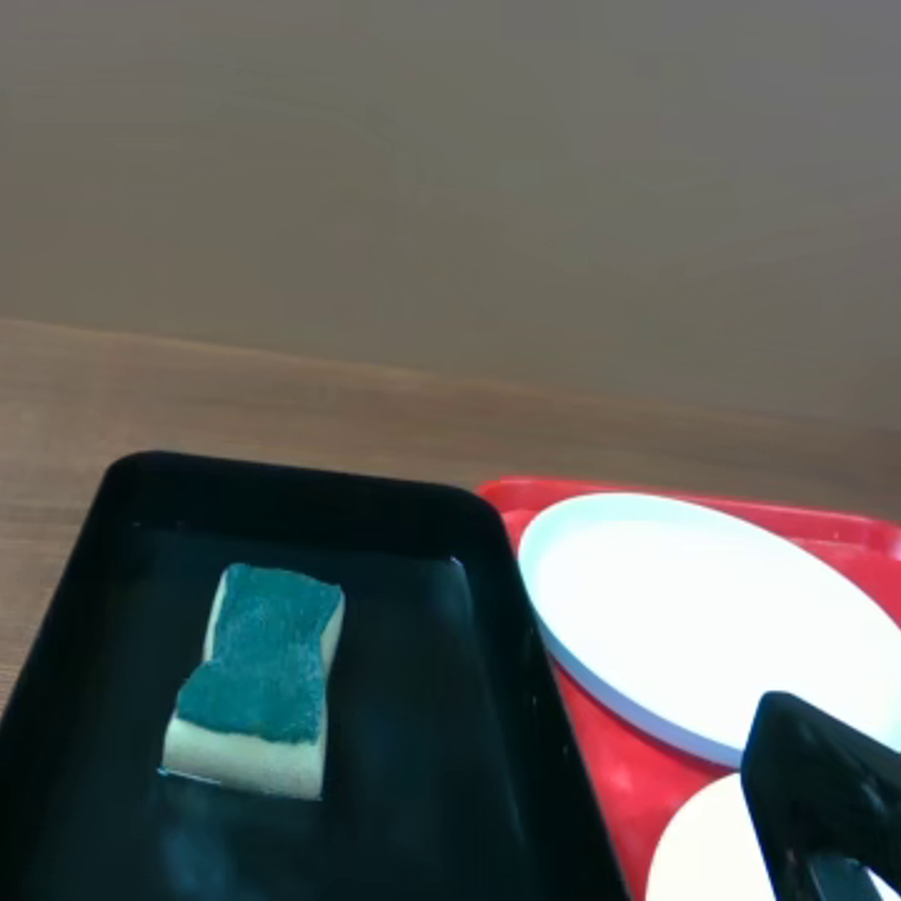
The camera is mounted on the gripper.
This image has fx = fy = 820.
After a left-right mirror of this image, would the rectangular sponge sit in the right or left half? right
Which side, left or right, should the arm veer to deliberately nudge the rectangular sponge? left
